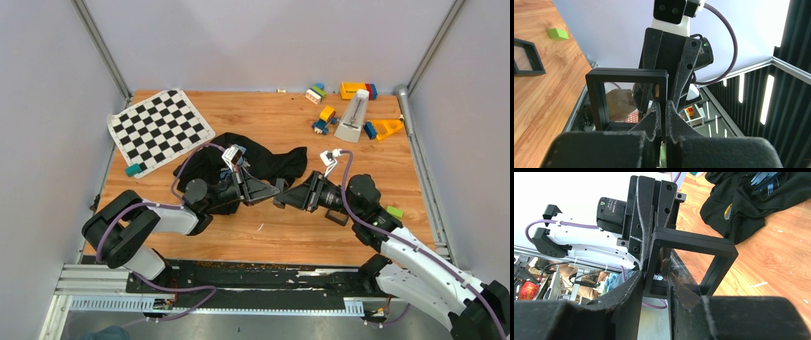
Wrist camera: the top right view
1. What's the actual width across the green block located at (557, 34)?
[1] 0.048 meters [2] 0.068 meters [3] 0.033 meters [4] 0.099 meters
[3] 0.033 meters
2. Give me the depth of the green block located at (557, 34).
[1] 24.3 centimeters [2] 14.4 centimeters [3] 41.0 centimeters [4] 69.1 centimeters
[3] 41.0 centimeters
